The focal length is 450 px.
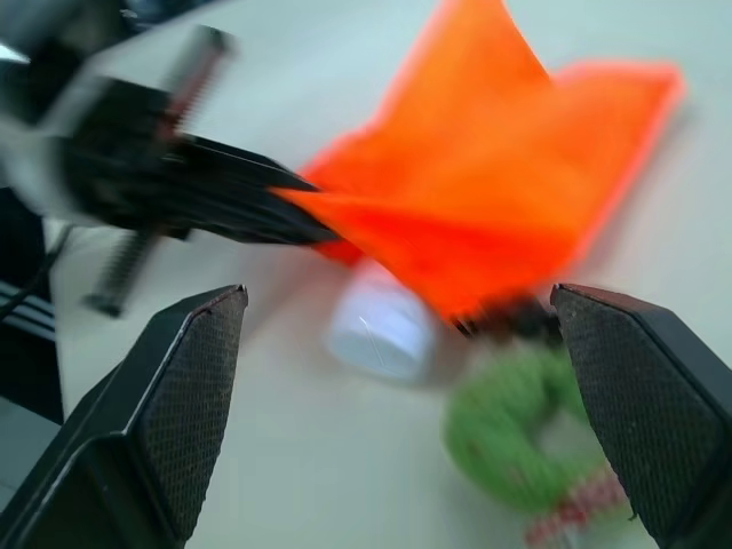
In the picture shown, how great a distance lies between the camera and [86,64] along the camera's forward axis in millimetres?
169

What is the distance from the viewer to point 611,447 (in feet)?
0.257

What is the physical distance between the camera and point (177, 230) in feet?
0.660

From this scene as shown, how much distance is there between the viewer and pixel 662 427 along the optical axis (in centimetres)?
6.5

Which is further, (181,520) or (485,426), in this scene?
(485,426)

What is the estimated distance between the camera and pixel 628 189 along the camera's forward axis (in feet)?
0.717

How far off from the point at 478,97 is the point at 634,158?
0.082m

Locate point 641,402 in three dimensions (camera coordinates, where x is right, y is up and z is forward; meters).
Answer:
(0.044, -0.020, 0.070)

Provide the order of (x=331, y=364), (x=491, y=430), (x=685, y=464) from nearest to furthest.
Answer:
(x=685, y=464)
(x=491, y=430)
(x=331, y=364)

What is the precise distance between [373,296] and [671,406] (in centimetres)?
12.0

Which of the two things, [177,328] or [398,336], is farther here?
[398,336]

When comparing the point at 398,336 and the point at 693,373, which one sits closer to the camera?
the point at 693,373

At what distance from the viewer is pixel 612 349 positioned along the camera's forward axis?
0.079m

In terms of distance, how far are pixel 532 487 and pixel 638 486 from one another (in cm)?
6.9

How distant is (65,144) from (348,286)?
126 millimetres

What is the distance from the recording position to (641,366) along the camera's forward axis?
0.231ft

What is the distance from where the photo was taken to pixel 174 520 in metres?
0.064

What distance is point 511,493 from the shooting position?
0.135 m

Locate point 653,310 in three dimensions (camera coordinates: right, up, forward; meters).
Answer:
(0.049, -0.006, 0.075)

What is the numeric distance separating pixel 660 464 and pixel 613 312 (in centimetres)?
2.5

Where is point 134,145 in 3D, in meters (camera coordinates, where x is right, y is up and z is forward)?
(-0.081, 0.046, 0.160)

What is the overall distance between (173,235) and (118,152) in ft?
0.171

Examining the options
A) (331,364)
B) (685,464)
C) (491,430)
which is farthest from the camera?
(331,364)
